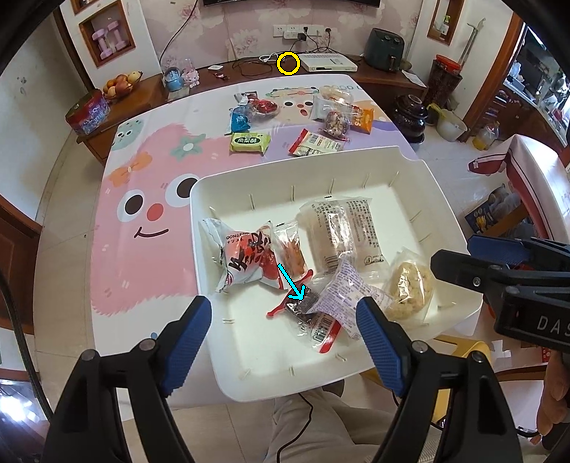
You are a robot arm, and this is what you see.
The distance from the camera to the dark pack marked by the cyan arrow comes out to 0.254 metres.
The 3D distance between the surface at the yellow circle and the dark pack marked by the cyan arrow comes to 1.415 metres.
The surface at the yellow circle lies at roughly 1.118 metres from the camera.
